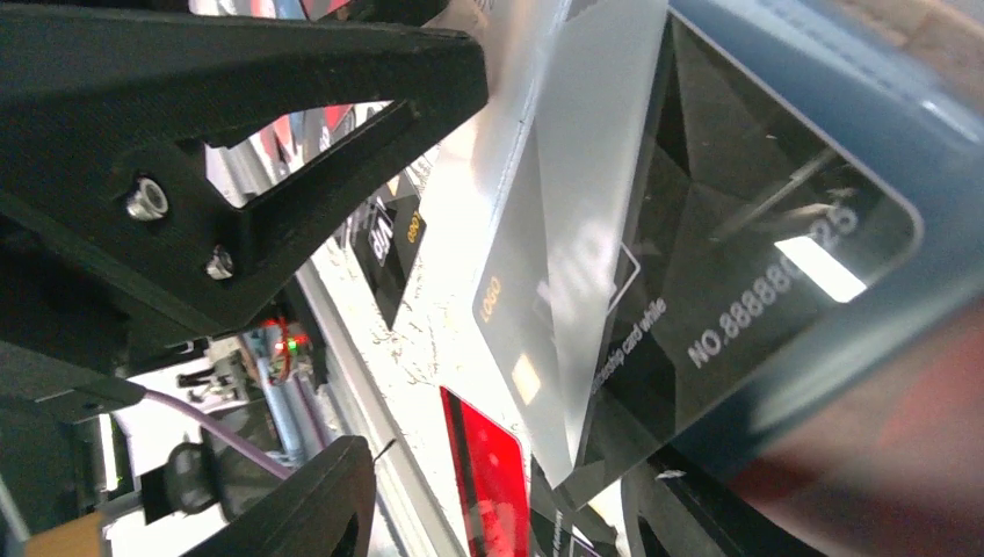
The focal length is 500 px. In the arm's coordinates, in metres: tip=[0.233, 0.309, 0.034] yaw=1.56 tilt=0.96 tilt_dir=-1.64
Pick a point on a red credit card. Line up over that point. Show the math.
Red credit card: pixel (486, 453)
Going straight down, the gripper lands at: (571, 426)
Error right in the picture: about -0.054 m
Error up in the picture: about -0.053 m
Picture right, in the arm's axes = (cos(yaw), sin(yaw)) = (cos(1.56), sin(1.56)) = (0.011, 1.000)
Picture up, in the arm's axes = (-sin(yaw), cos(yaw)) = (-1.000, 0.011)
Move = error right * picture right + error up * picture up = -0.054 * (0.011, 1.000) + (-0.053) * (-1.000, 0.011) = (0.052, -0.055) m
Target = tip + move = (0.233, 0.309) + (0.052, -0.055) = (0.285, 0.254) m
Distance to move = sqrt(0.052^2 + (-0.055)^2) = 0.076 m
Lined up to begin with (within 0.02 m)? 0.076 >= 0.02, so no
